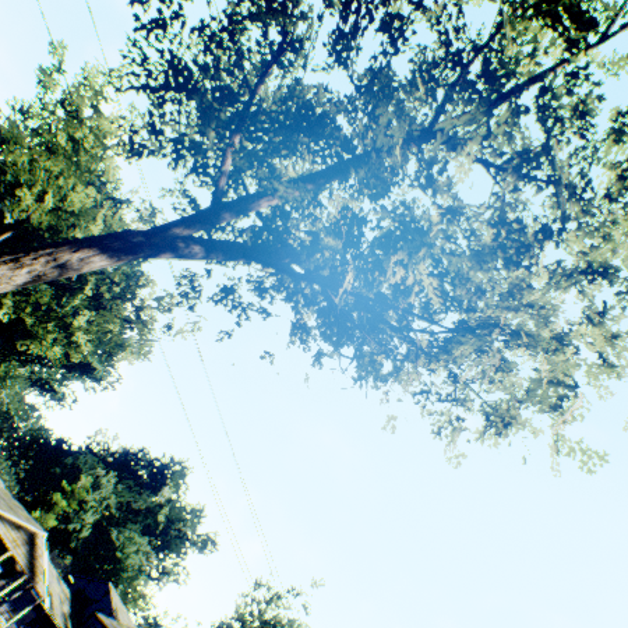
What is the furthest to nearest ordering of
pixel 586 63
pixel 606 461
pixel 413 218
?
pixel 413 218 > pixel 606 461 > pixel 586 63

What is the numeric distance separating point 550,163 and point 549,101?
98 centimetres

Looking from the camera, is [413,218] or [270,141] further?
[413,218]

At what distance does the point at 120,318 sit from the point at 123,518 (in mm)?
51826

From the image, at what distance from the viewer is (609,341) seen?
7.19 m

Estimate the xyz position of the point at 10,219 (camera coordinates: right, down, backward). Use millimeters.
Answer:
(-33021, -10096, -53178)

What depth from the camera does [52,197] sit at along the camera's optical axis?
95.0ft

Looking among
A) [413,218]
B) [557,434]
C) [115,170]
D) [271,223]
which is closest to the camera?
[271,223]

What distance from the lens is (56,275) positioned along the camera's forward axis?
6.40m

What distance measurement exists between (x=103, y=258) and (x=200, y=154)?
6.69 feet

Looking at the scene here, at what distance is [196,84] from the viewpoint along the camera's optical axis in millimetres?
7652

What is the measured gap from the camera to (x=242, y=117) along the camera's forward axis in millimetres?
7547

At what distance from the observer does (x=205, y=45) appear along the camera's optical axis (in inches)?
229

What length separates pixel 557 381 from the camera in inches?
280

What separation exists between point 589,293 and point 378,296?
201 inches

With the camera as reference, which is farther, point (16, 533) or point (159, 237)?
point (16, 533)

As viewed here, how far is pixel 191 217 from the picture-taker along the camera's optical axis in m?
7.52

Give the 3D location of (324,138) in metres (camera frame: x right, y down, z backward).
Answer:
(0.23, -3.02, -8.04)

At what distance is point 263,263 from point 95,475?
6973 cm

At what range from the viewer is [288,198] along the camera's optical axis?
766 centimetres

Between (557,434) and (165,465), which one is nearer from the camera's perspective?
(557,434)

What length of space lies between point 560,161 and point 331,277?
6.04 meters

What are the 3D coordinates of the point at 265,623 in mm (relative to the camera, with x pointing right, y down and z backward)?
(-4686, 30920, -43003)
